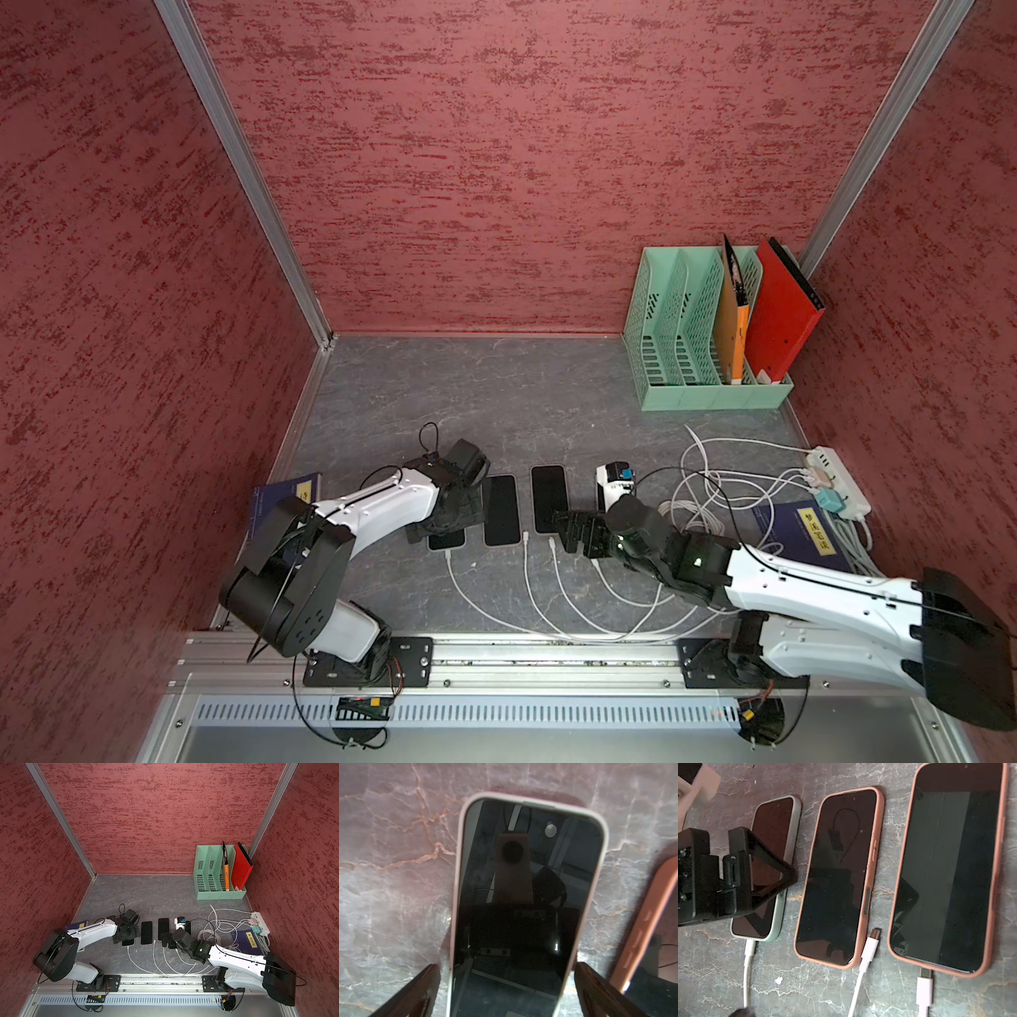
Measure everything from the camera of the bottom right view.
1. Can you measure the pale case at (780, 907) to the salmon case at (840, 876)? Report lengths in centimetres. Tell me briefly.
About 8.3cm apart.
2. Tell me the actual length of the salmon case at (840, 876). Report lengths in centimetres. Tell me briefly.
I'd say 15.4cm.
3. The salmon case at (840, 876) is how far from the camera? Report lengths in centimetres. Tell me briefly.
That's 26.5cm.
